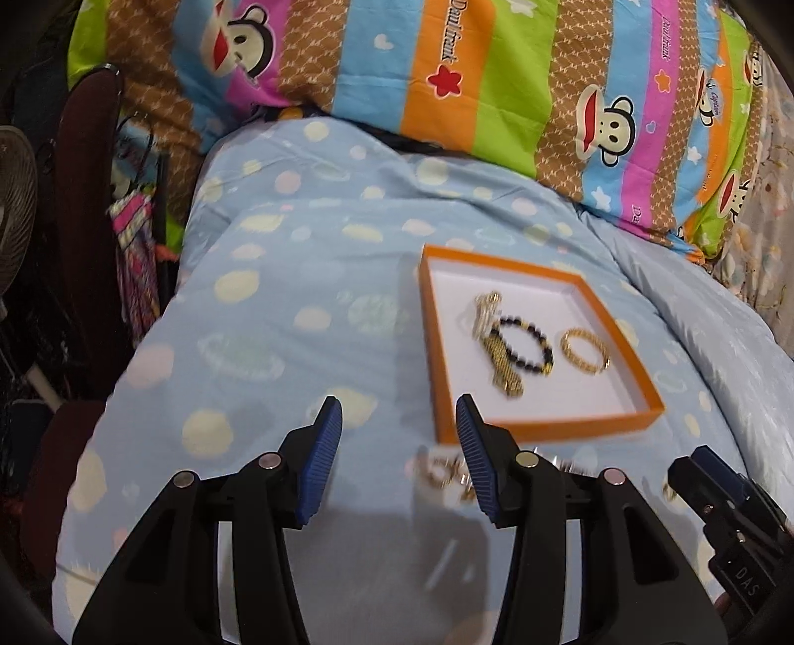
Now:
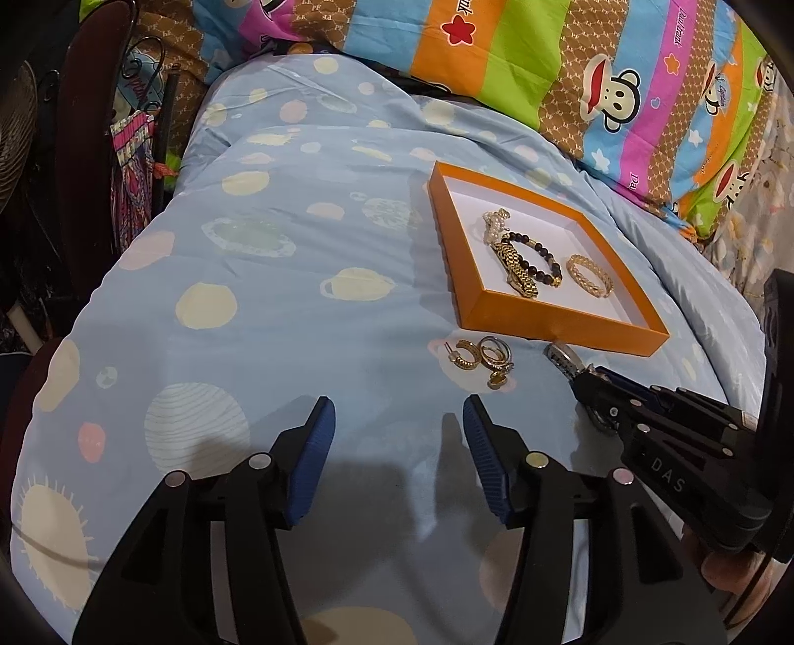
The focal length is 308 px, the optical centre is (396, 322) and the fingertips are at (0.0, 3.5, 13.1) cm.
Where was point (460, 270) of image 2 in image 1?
[440, 378]
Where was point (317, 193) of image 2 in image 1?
[304, 297]
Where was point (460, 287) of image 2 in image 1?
[440, 397]
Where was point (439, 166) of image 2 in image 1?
[427, 250]
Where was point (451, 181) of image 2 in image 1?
[441, 264]
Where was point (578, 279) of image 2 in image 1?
[572, 359]
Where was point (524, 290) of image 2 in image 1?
[509, 390]
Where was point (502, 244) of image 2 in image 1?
[490, 337]
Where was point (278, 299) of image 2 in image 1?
[269, 428]
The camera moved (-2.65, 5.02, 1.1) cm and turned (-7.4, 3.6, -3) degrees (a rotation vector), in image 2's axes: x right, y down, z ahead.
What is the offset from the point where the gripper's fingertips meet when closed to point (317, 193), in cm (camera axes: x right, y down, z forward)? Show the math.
Match in image 1: (304, 297)
Lens distortion: too large to triangulate
Depth by eye ≈ 24.0 cm
Right of the camera ≈ -6.8 cm
Down from the camera ≈ -11.1 cm
From the fingertips = (right, down, depth) - fingertips = (-6.8, -11.1, 24.0) - (0.0, 3.5, 13.1) = (-6.8, -14.6, 10.9) cm
Would closing now pinch that exact spot? no
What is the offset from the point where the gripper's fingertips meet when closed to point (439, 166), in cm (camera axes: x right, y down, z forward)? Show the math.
Match in image 1: (427, 250)
Lens distortion: too large to triangulate
Depth by eye ≈ 29.1 cm
Right of the camera ≈ 4.5 cm
Down from the camera ≈ -16.4 cm
From the fingertips = (right, down, depth) - fingertips = (4.5, -16.4, 29.1) - (0.0, 3.5, 13.1) = (4.5, -19.9, 16.0) cm
Would closing now pinch that exact spot? no
